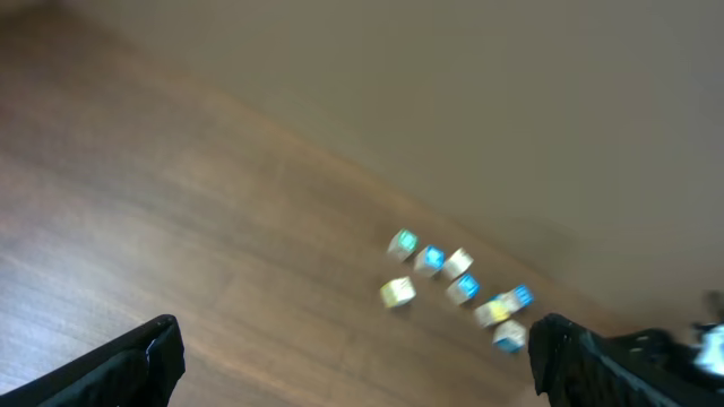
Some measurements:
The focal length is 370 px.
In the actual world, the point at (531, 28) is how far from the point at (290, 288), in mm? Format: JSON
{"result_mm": 427}
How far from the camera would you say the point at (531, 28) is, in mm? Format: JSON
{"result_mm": 429}
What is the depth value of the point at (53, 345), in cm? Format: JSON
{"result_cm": 33.0}
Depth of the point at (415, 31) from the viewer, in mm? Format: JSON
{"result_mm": 465}
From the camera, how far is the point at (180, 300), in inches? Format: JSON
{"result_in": 15.6}
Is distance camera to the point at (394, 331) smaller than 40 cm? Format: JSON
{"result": false}
